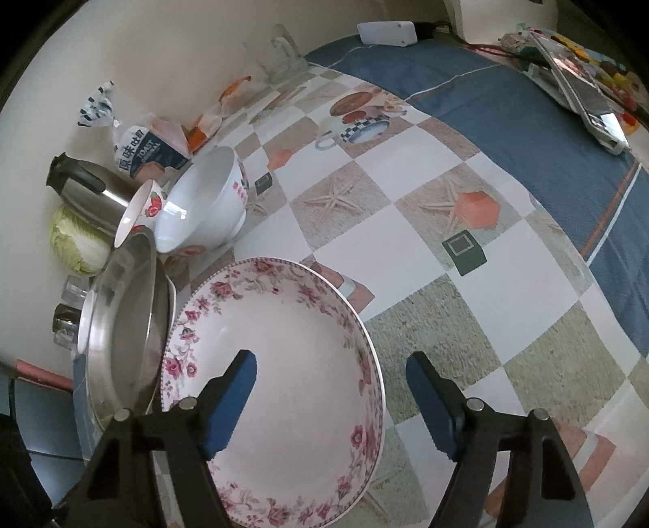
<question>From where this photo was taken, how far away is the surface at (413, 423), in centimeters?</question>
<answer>11 centimeters</answer>
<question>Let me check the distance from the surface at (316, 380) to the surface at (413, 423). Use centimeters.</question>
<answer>6 centimeters</answer>
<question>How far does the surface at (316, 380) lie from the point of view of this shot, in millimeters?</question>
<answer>139 millimeters</answer>
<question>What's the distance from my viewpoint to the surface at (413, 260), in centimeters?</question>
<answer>14 centimeters</answer>
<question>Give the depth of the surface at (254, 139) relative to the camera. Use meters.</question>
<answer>0.28 meters</answer>
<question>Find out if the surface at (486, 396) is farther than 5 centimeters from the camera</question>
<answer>yes</answer>
